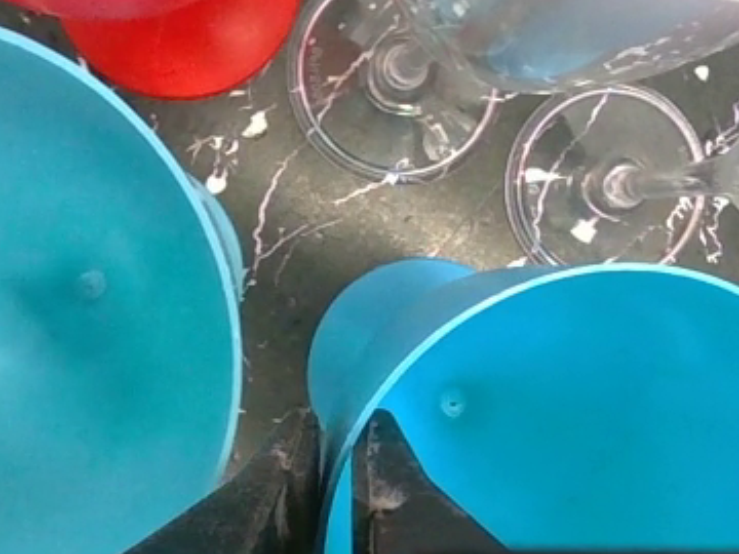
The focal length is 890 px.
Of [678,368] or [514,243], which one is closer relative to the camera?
[678,368]

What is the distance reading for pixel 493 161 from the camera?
0.289m

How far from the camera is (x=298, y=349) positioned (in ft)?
0.937

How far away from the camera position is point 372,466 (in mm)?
113

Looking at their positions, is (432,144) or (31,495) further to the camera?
(432,144)

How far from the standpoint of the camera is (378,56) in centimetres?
28.2

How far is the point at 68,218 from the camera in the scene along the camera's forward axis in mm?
194

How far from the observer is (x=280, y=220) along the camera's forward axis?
282 millimetres

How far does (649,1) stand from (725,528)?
11.2 centimetres

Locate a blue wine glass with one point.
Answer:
(616, 417)

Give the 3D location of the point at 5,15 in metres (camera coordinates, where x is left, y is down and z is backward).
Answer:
(0.109, -0.078, -0.269)

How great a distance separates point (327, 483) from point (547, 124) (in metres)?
0.191

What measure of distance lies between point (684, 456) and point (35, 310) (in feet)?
0.474

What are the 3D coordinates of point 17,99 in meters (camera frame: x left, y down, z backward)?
(0.055, -0.027, -0.140)

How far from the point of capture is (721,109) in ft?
0.973

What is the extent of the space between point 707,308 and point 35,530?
120 mm

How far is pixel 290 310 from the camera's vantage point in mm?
284

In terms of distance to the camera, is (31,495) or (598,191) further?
(598,191)
